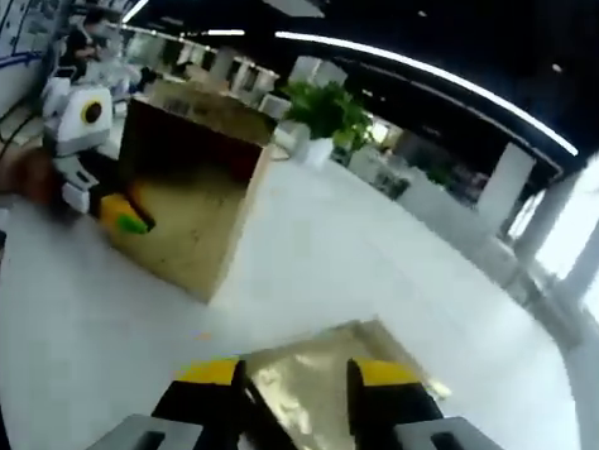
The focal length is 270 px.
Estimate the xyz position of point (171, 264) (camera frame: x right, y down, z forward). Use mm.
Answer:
(-116, 35, 223)

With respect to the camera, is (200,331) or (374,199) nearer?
(200,331)

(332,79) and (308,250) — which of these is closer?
(308,250)

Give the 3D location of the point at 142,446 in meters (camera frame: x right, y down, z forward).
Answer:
(-0.040, 0.056, 0.041)

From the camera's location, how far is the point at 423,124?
4.809 m

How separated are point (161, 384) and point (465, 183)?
573.9 centimetres

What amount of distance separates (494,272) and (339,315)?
2.639 meters

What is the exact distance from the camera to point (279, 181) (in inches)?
26.11

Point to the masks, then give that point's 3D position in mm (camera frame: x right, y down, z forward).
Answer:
(325, 397), at (19, 117, 155)

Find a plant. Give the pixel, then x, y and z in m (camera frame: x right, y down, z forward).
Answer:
(329, 113), at (0.102, -0.381, 0.854)

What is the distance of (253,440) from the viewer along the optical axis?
13.7 cm

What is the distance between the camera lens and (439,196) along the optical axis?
1.098m

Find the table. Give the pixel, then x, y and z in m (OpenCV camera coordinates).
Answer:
[82,315], at (-0.172, 0.069, 0.152)

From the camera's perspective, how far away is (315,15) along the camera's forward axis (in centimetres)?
324.8

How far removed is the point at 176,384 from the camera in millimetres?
77

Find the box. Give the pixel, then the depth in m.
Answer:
(190, 207), 0.198 m

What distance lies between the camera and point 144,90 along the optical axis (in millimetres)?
745

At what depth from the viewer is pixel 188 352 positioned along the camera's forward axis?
18.1cm

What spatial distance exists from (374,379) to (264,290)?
219 millimetres

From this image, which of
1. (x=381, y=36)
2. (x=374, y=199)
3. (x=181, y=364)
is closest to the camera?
(x=181, y=364)

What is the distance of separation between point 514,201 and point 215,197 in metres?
5.855
